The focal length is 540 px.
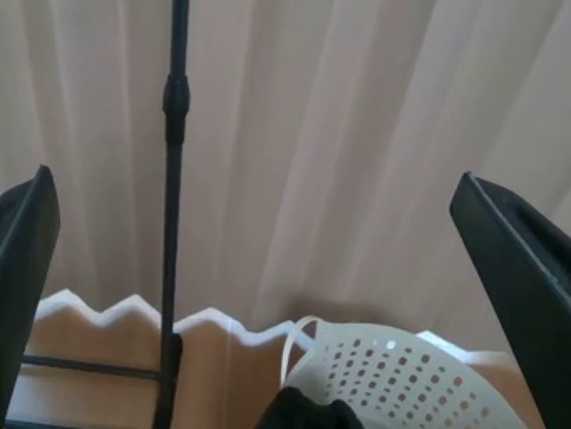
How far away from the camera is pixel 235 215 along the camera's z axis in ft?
3.989

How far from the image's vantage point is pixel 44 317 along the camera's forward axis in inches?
54.17

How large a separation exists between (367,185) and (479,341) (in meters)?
0.643

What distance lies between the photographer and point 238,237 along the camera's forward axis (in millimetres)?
1251

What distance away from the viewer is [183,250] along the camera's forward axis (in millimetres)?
1232

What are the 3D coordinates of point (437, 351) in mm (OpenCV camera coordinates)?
(302, 274, 1133)

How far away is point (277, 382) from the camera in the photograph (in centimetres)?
137.8

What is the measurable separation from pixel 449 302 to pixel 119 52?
984mm

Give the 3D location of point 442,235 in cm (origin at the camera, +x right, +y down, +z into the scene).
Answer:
(33.8, 4.5, 123.2)

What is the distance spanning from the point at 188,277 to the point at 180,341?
0.598 feet

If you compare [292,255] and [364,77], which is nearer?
[364,77]

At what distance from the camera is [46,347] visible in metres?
1.312

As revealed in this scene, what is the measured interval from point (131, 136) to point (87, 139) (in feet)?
0.285

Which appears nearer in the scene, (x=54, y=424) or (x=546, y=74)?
(x=546, y=74)

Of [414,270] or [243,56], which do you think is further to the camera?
[414,270]

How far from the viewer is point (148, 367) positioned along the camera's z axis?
4.374 feet

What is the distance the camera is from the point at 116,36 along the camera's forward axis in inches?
35.99

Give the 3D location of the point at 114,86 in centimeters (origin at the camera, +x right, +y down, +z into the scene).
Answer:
(-31.5, -23.8, 97.9)

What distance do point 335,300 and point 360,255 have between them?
0.172 m

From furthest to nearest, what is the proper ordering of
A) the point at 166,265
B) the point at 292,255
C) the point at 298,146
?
the point at 292,255 > the point at 298,146 > the point at 166,265

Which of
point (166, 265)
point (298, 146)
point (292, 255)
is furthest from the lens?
point (292, 255)

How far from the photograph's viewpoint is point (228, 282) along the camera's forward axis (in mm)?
1365

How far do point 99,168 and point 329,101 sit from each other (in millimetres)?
480
